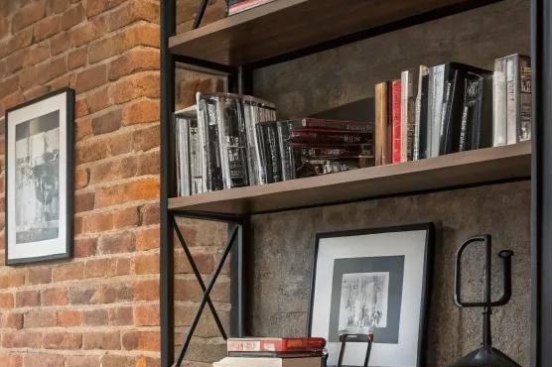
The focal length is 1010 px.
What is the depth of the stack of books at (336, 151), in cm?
241.2
